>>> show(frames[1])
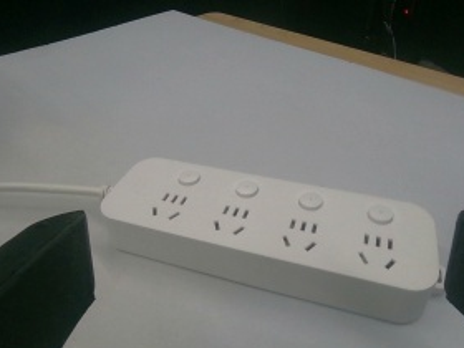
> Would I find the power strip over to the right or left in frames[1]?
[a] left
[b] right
[b] right
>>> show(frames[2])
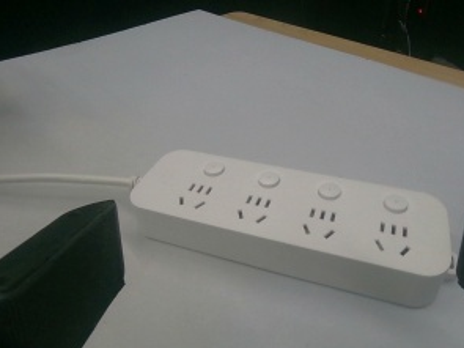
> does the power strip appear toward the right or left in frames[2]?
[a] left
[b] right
[b] right
